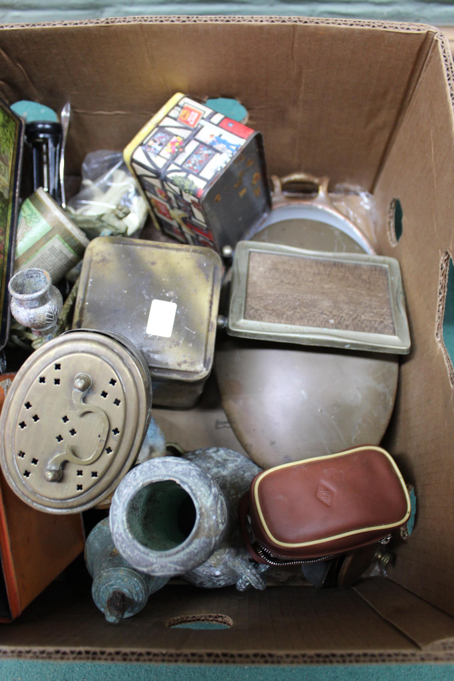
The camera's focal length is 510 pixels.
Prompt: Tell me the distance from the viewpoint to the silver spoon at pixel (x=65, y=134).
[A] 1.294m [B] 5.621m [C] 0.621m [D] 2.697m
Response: [C]

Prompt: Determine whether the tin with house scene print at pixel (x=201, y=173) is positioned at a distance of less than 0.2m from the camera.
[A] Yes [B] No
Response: [B]

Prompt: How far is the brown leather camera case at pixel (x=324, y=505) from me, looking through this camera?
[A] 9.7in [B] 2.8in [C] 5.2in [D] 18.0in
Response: [D]

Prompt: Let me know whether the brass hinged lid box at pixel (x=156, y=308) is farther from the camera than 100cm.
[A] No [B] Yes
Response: [A]

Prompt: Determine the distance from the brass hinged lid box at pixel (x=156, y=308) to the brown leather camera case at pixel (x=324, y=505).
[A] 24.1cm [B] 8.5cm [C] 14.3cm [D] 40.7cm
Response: [A]

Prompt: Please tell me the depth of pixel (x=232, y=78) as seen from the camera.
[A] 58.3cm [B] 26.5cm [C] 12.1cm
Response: [A]

